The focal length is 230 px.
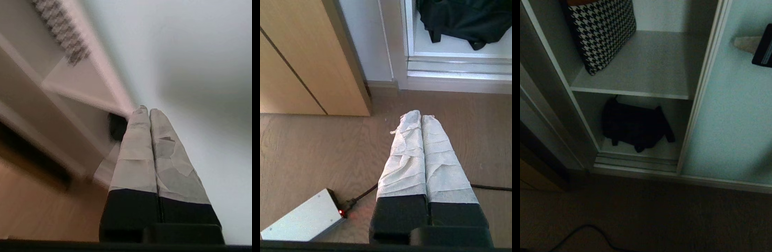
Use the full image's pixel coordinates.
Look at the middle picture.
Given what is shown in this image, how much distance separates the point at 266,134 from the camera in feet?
2.776

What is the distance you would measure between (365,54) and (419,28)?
27.4 cm

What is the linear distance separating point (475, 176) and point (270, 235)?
2.029 ft

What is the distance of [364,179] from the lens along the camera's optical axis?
0.732 meters

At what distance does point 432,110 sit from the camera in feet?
2.666

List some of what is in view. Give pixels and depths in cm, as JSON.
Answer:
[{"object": "wood floor", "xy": [260, 157], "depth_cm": 80.9}, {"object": "beige cabinet", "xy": [278, 59], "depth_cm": 56.4}, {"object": "small silver box", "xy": [304, 222], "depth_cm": 64.0}]

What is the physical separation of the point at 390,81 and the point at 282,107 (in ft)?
1.252

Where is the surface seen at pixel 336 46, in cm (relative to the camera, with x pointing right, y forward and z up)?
(-10.8, 50.6, 17.4)

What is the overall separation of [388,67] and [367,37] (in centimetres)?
13.8

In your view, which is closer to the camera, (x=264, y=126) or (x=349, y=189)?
(x=349, y=189)

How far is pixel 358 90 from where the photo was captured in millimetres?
664

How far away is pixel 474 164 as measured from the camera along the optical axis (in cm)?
70.8

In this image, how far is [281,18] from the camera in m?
0.452

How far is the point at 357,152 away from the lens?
2.539 ft

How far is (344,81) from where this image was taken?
2.061 feet

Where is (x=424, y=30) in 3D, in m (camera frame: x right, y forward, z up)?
(0.145, 0.847, 0.361)

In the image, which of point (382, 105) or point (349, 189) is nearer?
point (349, 189)

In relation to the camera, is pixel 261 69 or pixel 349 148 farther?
pixel 349 148
